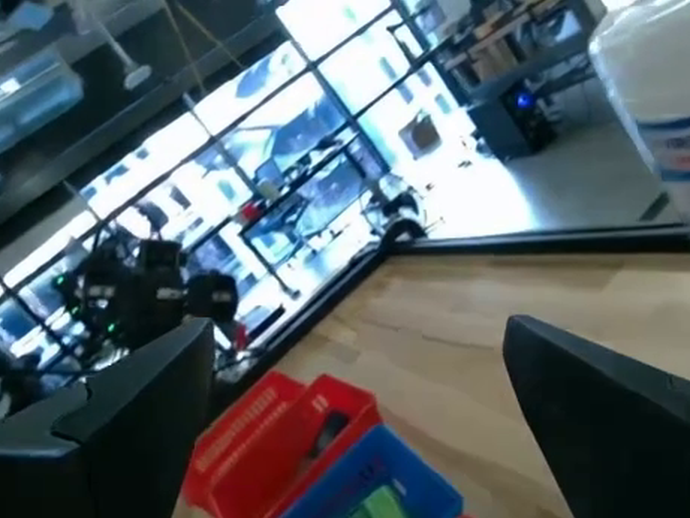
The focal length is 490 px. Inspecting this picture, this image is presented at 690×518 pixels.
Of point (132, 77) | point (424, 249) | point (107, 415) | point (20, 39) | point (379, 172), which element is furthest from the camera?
point (379, 172)

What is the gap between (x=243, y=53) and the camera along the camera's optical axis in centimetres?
374.0

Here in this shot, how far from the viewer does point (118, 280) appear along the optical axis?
0.554m

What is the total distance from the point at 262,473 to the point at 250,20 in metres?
3.936

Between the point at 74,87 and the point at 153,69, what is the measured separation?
0.570 metres

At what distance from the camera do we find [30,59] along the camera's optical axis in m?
3.017

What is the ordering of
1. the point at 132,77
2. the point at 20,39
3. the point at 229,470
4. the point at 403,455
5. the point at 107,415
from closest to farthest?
the point at 107,415 < the point at 403,455 < the point at 229,470 < the point at 20,39 < the point at 132,77

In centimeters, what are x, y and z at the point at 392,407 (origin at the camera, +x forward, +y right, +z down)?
(46.3, 4.5, 14.1)

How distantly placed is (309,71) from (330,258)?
4.897 ft

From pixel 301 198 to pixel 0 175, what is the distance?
217.1 centimetres

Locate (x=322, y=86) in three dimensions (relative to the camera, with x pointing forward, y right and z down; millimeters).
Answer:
(3888, -182, -1376)

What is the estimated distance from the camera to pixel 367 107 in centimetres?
397.8

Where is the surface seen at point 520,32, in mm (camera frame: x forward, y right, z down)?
(3499, 1237, -1606)

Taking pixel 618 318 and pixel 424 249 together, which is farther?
pixel 424 249

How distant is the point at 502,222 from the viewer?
9.912 ft

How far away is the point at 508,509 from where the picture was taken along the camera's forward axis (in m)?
0.297

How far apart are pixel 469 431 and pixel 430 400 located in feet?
0.212

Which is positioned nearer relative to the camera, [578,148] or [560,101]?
[578,148]

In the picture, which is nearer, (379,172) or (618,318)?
(618,318)

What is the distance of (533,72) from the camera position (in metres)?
3.560

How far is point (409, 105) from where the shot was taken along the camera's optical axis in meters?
4.059

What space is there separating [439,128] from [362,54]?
86.4 centimetres

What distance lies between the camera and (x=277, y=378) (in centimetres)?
55.9
